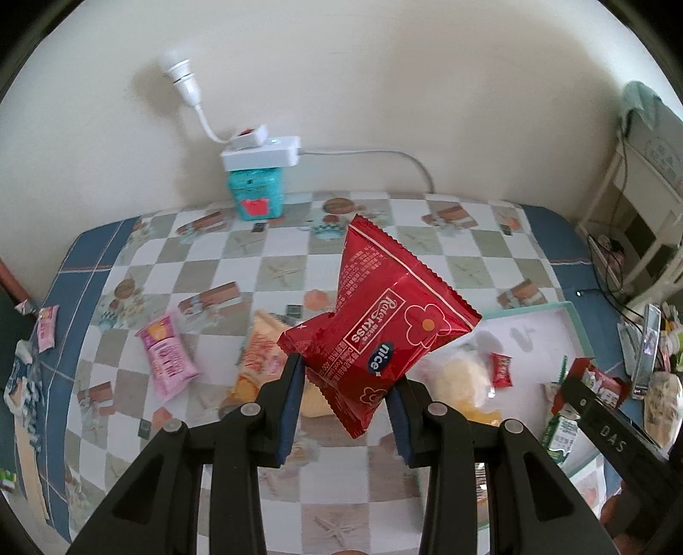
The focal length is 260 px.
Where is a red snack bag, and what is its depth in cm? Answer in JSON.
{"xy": [397, 311], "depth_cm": 9.9}
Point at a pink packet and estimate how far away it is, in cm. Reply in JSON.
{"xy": [174, 369], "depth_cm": 23.5}
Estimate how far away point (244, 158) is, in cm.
32.0
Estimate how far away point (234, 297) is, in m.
0.322
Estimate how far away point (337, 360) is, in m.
0.102
